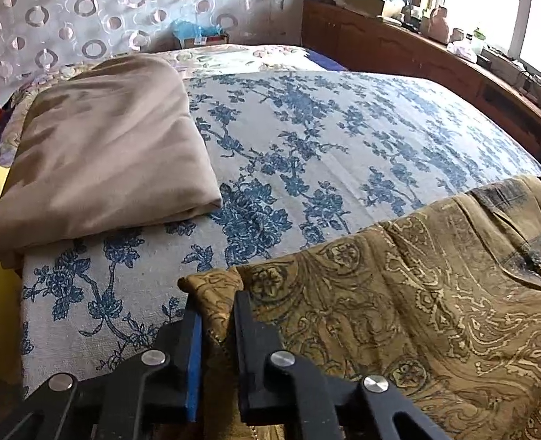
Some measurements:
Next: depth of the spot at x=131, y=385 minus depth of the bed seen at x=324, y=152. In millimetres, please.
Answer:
About -179 mm.
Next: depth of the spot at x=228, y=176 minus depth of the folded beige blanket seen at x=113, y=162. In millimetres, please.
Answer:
About 37 mm.
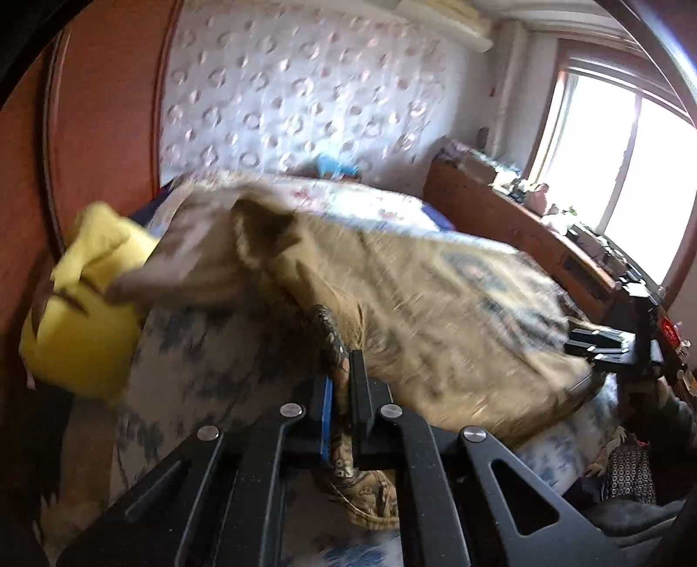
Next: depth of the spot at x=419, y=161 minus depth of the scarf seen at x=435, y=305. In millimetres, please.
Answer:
About 1770 mm.
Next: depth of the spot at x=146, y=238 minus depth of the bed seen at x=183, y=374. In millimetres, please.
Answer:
About 270 mm.
